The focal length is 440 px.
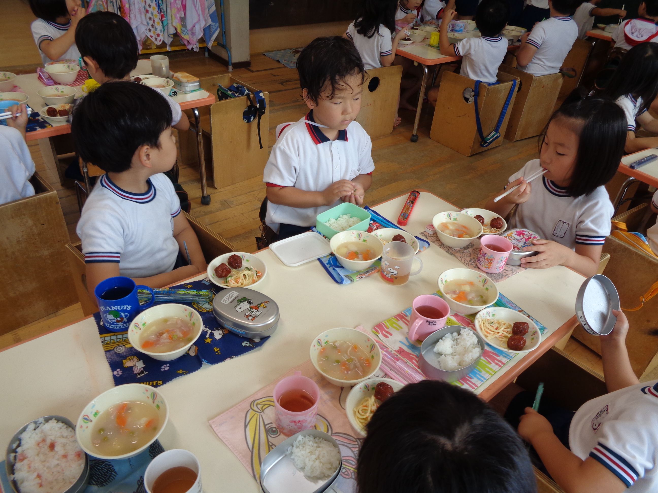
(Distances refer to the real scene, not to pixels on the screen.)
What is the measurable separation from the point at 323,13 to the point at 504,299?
5928mm

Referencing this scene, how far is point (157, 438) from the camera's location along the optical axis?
85 centimetres

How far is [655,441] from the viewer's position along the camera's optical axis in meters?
0.86

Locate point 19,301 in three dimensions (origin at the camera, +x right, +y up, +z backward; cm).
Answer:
(-142, -25, -201)

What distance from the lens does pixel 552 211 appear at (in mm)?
1694

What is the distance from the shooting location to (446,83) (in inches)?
152

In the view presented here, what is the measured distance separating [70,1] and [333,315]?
282 cm

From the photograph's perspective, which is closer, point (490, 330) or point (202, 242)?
point (490, 330)

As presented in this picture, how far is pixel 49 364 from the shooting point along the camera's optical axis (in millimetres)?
1011

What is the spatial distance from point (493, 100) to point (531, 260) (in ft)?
8.92

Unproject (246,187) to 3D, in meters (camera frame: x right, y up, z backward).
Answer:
(-0.61, 0.44, -3.23)

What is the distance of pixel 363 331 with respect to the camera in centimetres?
116

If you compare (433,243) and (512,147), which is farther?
(512,147)

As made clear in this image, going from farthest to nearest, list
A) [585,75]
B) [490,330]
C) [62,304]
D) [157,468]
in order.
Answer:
[585,75] > [62,304] > [490,330] > [157,468]

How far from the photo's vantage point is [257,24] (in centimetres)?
556

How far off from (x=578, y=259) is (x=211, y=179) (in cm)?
252

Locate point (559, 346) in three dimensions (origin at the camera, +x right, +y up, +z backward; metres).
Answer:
(1.00, -0.43, -1.90)

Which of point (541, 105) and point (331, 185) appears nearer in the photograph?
point (331, 185)

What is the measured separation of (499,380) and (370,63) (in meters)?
3.34

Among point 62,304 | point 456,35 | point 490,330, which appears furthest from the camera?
point 456,35

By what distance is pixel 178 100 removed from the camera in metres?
2.56

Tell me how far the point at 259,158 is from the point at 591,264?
7.83 feet

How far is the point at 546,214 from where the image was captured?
5.63ft
